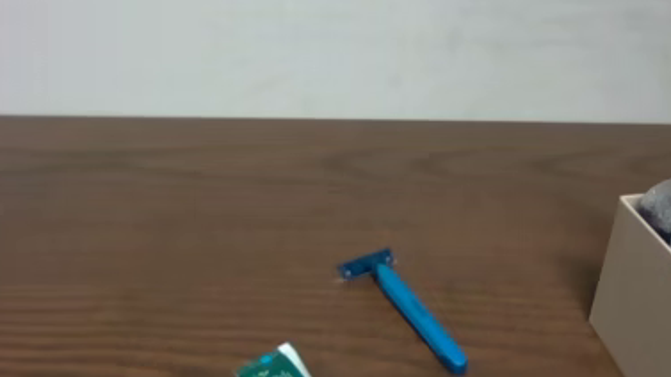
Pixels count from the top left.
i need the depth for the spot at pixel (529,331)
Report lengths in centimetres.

34.0 centimetres

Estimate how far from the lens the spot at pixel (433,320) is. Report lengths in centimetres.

33.1 centimetres

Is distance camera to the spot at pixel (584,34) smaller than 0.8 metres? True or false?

true

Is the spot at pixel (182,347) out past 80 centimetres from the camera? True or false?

false

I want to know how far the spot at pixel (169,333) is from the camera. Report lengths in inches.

14.1 inches

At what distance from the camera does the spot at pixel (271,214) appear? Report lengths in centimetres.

46.8 centimetres

